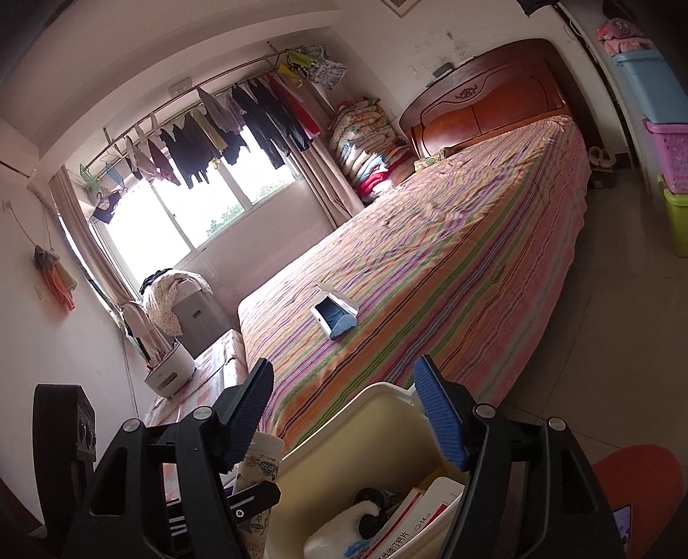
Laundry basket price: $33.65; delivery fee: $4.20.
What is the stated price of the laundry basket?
The stated price of the laundry basket is $33.65.
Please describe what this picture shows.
The picture shows a bedroom with a large bed, clothes hanging by a bright window, stacked bedding in the corner, and a pale bin with items inside in front of a gripper.
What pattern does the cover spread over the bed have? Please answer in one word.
Striped
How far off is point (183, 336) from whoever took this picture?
1.95m.
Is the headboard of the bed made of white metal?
No, it is reddish-brown wood.
